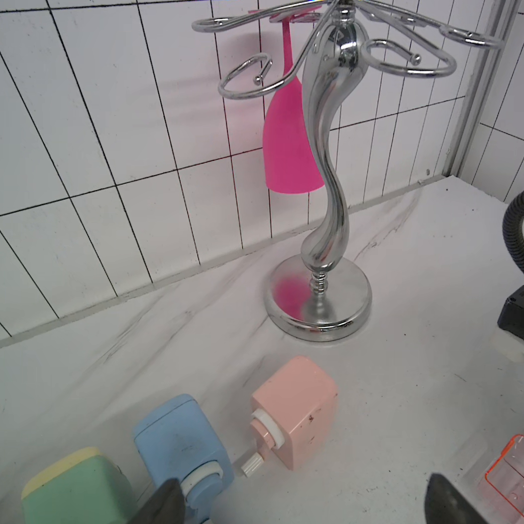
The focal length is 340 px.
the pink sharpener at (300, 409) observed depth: 271 mm
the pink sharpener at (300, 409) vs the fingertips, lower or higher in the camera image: higher
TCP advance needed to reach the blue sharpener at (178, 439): 119 mm
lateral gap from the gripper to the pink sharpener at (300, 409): right: 8 mm
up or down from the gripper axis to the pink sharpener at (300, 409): down
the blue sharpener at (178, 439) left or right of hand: left
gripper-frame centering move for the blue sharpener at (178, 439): left: 85 mm and down: 114 mm
